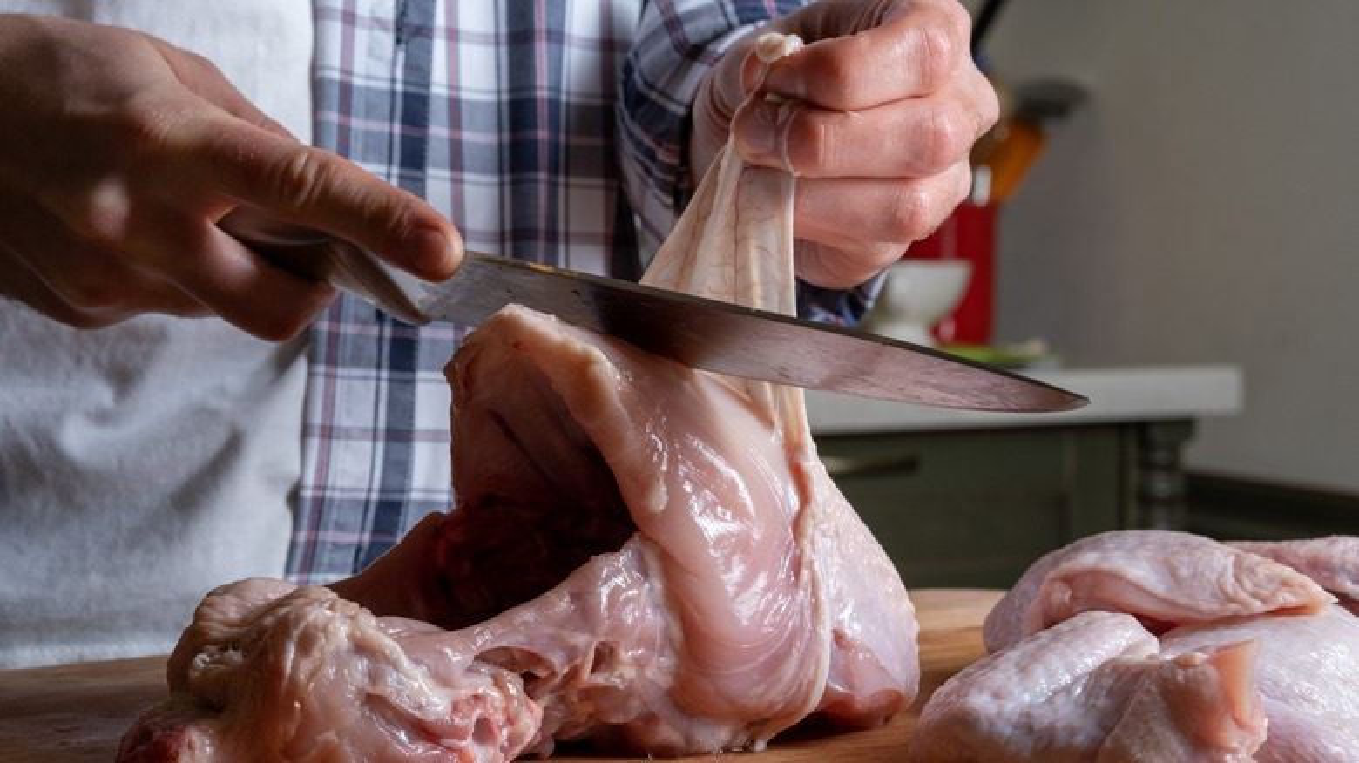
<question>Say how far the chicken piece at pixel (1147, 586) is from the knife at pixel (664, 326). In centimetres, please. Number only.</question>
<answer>18.6</answer>
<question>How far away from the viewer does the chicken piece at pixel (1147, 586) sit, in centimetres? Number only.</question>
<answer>77.0</answer>
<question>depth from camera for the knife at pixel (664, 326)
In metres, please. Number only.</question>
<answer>0.732</answer>
